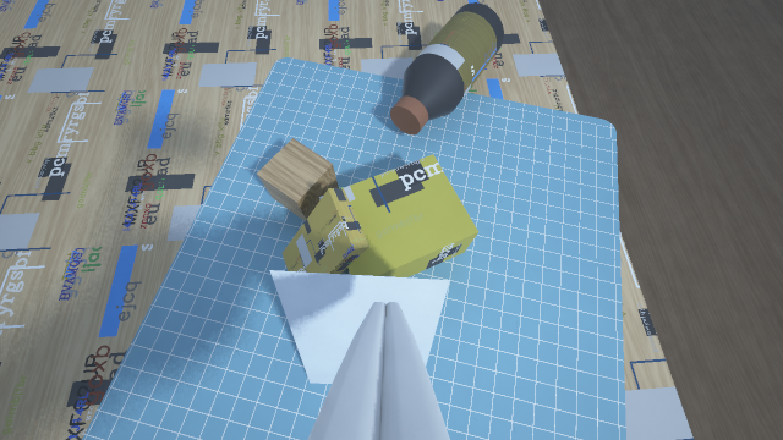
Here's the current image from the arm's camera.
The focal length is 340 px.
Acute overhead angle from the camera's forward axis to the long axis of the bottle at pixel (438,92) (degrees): 31 degrees
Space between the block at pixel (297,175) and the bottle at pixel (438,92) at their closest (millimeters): 72 millimetres
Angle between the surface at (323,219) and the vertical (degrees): 35 degrees
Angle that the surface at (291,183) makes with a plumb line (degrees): 90 degrees
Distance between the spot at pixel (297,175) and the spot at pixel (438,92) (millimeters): 131 millimetres
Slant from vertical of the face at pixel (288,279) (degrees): 22 degrees
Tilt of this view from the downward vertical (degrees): 23 degrees
